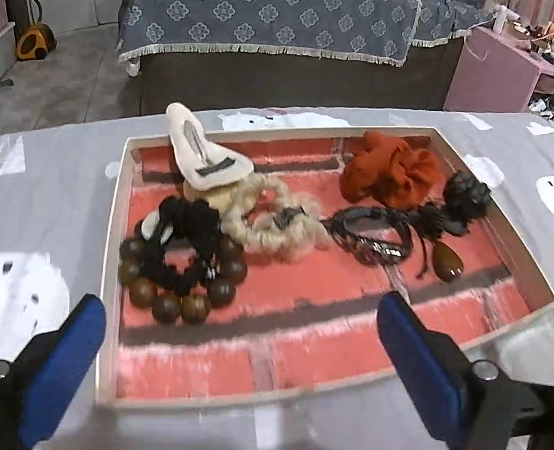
The camera's distance to pixel <89, 118> is greater than its distance to pixel <323, 230> by 140.1 centimetres.
The distance of pixel <23, 175> from pixel <89, 118> is about 165.4 centimetres.
The camera's distance to pixel <542, 277> comes out to 24.5 centimetres.
The distance between the lens and pixel <453, 92> is 181.3 centimetres.
Pixel <23, 175> has a depth from the camera of 30.3 centimetres.
The z-distance from the camera to pixel <68, 277> is 24.1 centimetres.
The 3D distance between pixel <323, 230> and pixel <453, 92> comes to 196.5 centimetres.
Pixel <413, 182> lies at roughly 32.8 centimetres from the camera.
